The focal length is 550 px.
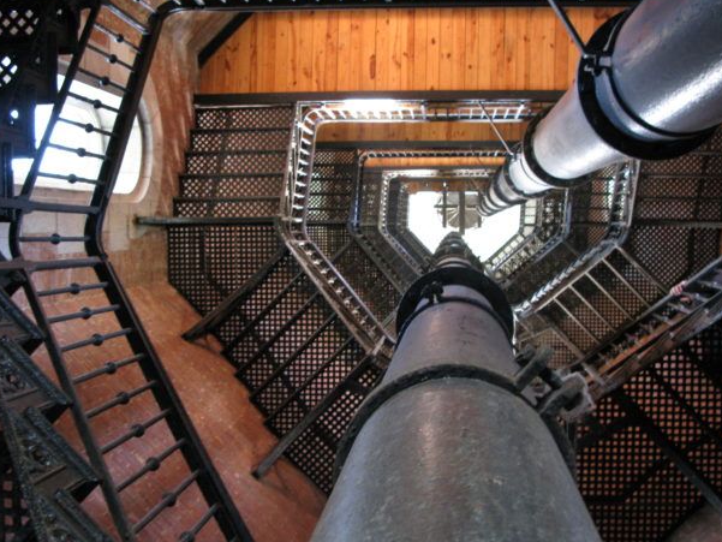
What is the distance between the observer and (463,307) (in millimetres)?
2603

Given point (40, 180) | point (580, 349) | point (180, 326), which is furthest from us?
point (580, 349)

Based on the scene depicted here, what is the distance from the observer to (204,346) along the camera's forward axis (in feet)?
22.9

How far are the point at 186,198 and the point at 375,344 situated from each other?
347 cm

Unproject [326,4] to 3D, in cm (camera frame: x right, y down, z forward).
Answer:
(-28, -217, 447)

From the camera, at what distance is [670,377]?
5225mm

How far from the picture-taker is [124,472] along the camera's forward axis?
4.48m

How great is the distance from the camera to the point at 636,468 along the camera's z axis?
5505 millimetres

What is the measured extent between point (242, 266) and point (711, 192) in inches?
296

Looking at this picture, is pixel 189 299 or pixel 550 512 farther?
pixel 189 299

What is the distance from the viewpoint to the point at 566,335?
10.0 metres

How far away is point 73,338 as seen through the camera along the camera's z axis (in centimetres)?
530

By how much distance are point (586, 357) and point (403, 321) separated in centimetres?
505

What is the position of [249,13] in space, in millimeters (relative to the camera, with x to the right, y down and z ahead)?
(-1728, -4010, 8643)

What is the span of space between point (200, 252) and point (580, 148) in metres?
5.86

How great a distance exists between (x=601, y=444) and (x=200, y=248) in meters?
5.50

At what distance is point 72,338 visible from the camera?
17.3ft

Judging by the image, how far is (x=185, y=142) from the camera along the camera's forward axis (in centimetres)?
805

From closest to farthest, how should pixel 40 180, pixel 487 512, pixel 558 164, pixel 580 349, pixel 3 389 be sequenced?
pixel 487 512 → pixel 3 389 → pixel 558 164 → pixel 40 180 → pixel 580 349

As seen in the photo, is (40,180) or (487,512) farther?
(40,180)

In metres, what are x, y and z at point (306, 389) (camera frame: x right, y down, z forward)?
(-0.64, 1.43, 6.66)

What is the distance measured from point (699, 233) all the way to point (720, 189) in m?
0.80

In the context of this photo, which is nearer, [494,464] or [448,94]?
[494,464]
